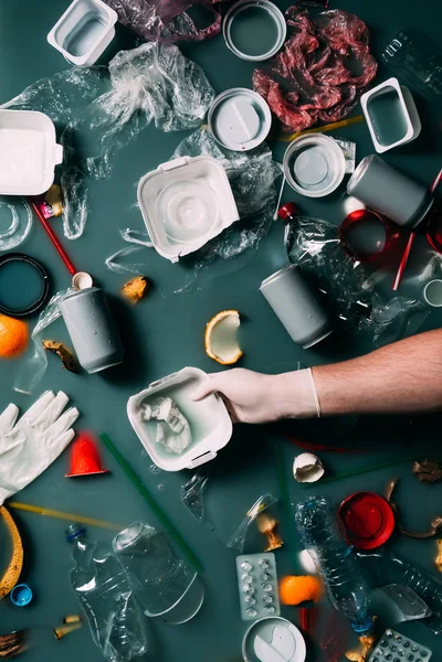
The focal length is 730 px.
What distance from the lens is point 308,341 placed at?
2109mm

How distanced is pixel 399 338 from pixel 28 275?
45.1 inches

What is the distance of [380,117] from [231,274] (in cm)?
67

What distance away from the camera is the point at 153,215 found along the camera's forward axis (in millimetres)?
2178

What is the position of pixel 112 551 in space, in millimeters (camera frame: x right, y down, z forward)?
(-328, 663, 2197)

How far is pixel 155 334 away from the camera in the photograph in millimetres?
2232

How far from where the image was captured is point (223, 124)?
2.26 m

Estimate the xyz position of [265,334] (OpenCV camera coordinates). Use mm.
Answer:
(137, 12, 2238)

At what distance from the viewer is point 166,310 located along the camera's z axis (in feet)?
7.34

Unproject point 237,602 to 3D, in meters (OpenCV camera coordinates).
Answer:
(0.05, 0.83, 2.22)

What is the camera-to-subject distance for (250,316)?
224cm

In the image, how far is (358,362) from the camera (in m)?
2.03

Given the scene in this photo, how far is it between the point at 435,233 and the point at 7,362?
1.36 meters

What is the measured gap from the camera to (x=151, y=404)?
212 centimetres

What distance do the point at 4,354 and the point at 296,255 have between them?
0.93 m

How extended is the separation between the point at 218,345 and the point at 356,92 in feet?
2.95

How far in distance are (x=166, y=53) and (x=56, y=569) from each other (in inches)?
63.1

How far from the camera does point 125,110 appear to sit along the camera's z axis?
224cm
